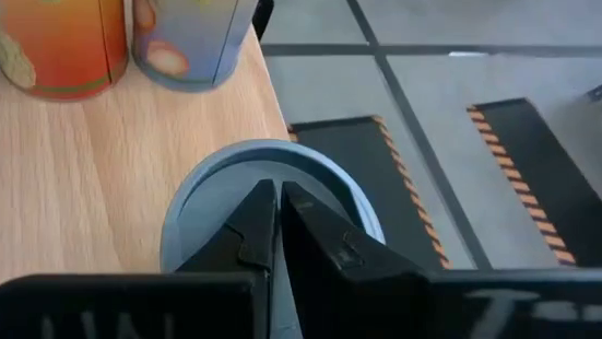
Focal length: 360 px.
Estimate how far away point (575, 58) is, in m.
2.212
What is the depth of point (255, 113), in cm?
21.6
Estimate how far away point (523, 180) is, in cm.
160.4
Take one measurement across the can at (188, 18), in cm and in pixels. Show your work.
Actual size: about 5.8 cm
Edge pixels: (133, 18), (250, 18)
Apparent size = 250 - 133 = 117 px
